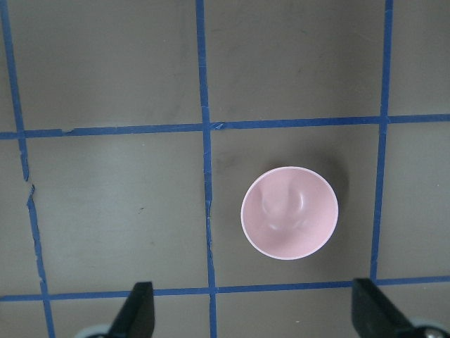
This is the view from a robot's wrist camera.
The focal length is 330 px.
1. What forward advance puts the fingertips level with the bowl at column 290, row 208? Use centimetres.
29.1 centimeters
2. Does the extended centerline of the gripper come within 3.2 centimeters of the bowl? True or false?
false
